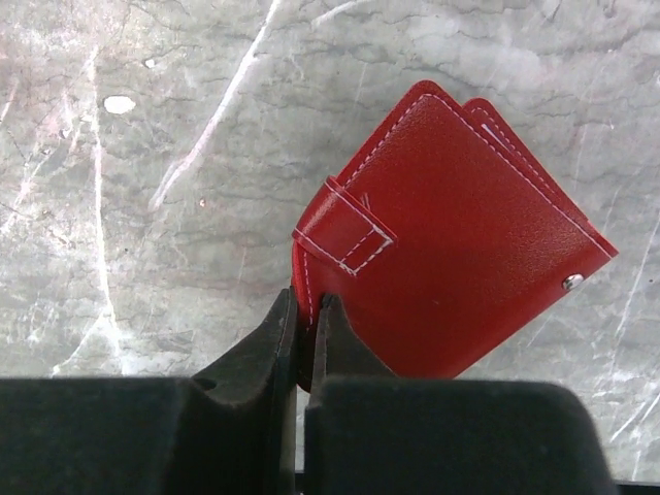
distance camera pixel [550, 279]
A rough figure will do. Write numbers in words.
one hundred forty-two millimetres
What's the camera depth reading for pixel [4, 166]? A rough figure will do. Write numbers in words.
one hundred thirty-four millimetres
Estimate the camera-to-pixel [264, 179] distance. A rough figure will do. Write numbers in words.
one hundred forty-seven millimetres
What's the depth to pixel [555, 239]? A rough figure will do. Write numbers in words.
one hundred thirty-eight millimetres
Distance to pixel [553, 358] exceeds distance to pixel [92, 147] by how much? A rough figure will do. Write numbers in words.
fifty-four millimetres
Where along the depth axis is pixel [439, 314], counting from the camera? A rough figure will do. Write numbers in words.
one hundred forty-five millimetres
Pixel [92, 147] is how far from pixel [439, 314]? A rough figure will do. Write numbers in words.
one hundred twenty-one millimetres
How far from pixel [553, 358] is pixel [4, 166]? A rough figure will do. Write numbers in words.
two hundred fourteen millimetres
